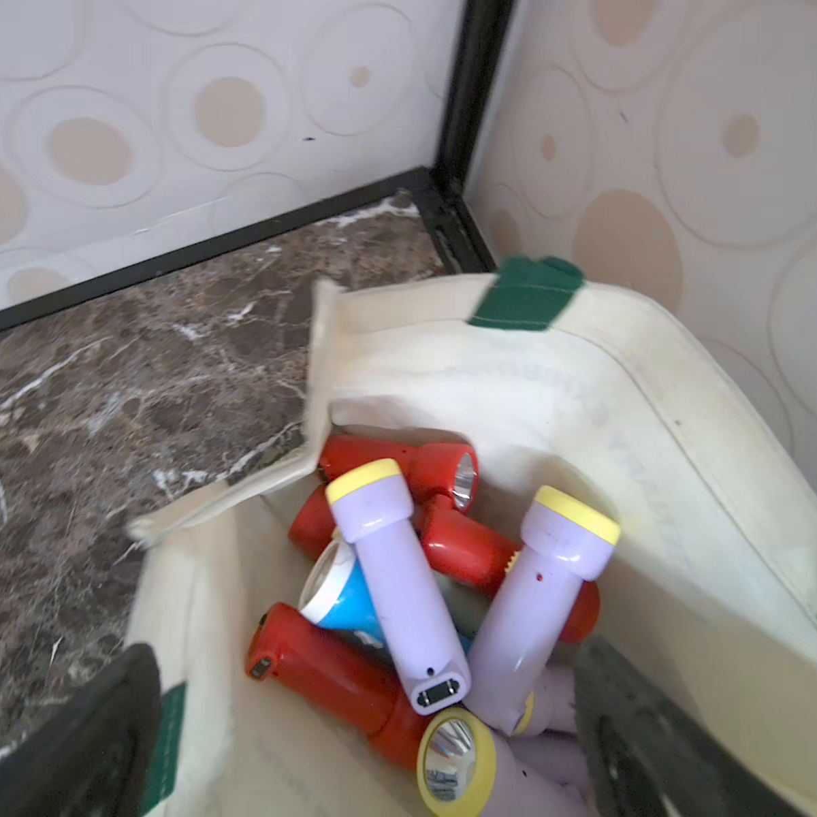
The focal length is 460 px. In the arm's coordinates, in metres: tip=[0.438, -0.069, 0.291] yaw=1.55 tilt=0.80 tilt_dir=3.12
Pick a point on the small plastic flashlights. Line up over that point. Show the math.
Small plastic flashlights: pixel (395, 565)
Going straight down, the gripper lands at: (368, 612)
Offset right in the picture ≈ 0.015 m
Offset up in the picture ≈ 0.022 m
Picture right, in the arm's axes = (cos(yaw), sin(yaw)) = (cos(1.55), sin(1.55)) = (0.021, 1.000)
Picture up, in the arm's axes = (-sin(yaw), cos(yaw)) = (-1.000, 0.021)
Move = offset right * picture right + offset up * picture up = 0.015 * (0.021, 1.000) + 0.022 * (-1.000, 0.021) = (-0.022, 0.015) m
Target = tip + move = (0.438, -0.069) + (-0.022, 0.015) = (0.416, -0.054) m
Length of the move = sqrt((-0.022)^2 + 0.015^2) = 0.027 m
Lined up already (within 0.02 m)? 0.027 >= 0.02, so no
